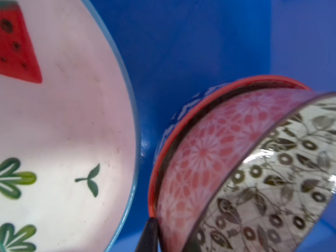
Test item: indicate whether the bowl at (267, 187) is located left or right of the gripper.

right

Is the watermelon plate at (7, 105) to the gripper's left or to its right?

left

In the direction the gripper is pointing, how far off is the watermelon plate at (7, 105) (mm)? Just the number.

28

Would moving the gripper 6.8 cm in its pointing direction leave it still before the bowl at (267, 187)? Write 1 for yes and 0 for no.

0

